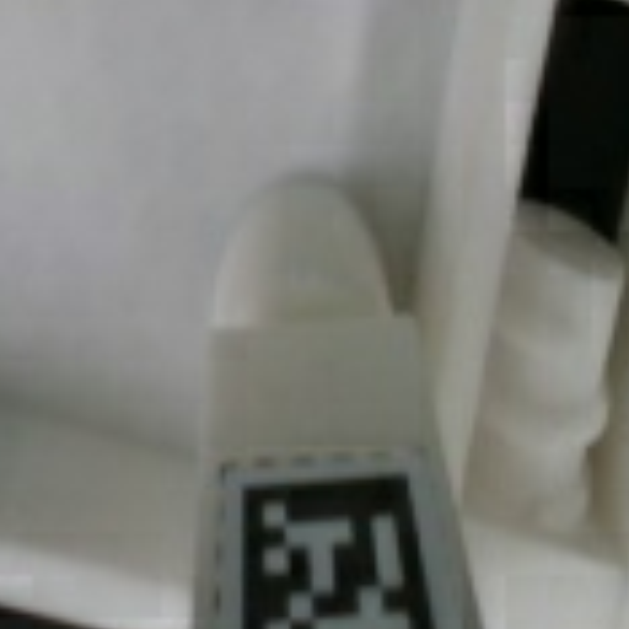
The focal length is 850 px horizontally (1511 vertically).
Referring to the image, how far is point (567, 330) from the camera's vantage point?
0.139 metres

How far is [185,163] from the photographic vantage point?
0.483ft

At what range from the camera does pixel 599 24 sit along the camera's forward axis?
150 mm

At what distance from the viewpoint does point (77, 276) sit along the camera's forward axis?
0.150 m

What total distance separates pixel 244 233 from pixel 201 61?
1.8 cm

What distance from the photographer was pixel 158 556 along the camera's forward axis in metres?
0.142

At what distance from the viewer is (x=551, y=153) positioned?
15.4cm

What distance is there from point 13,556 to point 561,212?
9.9cm

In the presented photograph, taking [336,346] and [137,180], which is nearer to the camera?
[336,346]

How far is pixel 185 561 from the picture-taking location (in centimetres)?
14.3

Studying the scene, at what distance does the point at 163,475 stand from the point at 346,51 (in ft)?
0.177

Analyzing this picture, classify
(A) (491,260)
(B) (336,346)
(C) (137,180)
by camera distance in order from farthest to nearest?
(C) (137,180), (A) (491,260), (B) (336,346)

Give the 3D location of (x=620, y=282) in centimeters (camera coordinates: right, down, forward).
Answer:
(5.0, -0.3, 14.0)

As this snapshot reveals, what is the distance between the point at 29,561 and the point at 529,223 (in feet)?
0.292

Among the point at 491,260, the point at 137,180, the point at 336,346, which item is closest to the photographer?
the point at 336,346

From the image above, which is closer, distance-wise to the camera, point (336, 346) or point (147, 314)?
point (336, 346)

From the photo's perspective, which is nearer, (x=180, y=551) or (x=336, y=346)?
(x=336, y=346)

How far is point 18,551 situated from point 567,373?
0.091 meters

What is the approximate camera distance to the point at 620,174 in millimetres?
156

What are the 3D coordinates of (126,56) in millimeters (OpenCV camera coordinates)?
(-32, -24, 143)

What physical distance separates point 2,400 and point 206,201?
43 mm

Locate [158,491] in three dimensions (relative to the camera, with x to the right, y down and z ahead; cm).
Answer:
(-2.8, 1.8, 15.1)

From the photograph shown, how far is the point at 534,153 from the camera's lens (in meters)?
0.154
